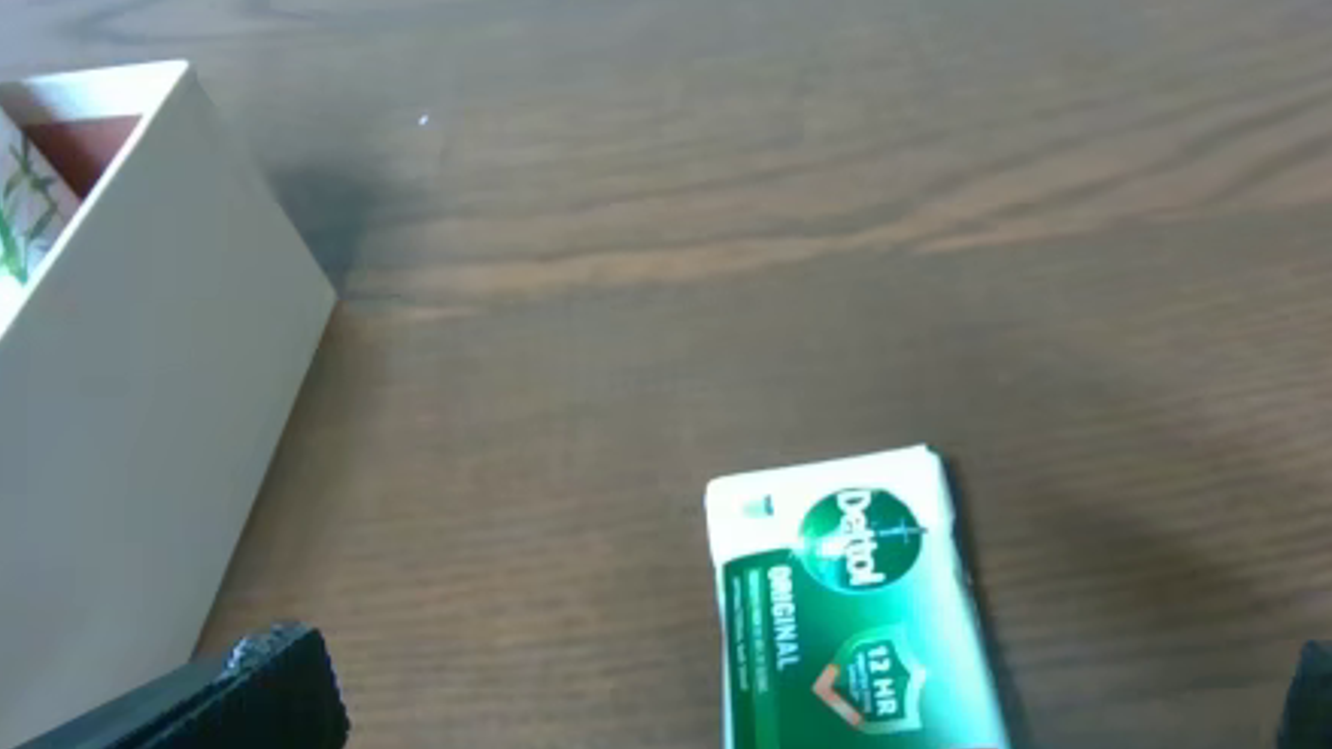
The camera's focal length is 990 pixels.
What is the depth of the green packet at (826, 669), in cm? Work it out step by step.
Real size ≈ 5.2 cm
Endpoints: (724, 686), (982, 645)
Apparent size = √((982 − 724)² + (686 − 645)²) = 261 px
Distance from the camera = focal length × real size / apparent size = 990 × 5.2 / 261 = 19.7 cm
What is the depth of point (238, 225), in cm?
28.0
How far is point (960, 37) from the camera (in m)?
0.394
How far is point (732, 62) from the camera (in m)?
0.400
